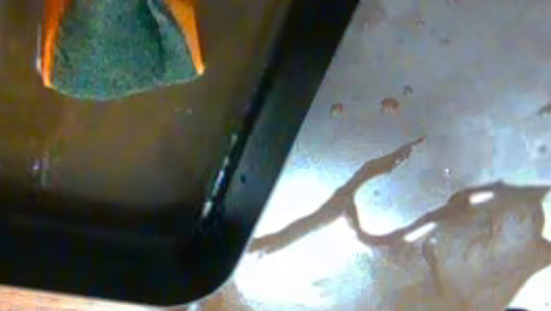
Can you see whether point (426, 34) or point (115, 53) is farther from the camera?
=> Point (426, 34)
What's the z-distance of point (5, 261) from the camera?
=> 24.5 centimeters
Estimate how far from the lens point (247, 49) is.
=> 25.3 centimeters
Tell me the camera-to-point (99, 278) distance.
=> 25.8 centimeters
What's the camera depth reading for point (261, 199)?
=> 26.4 centimeters
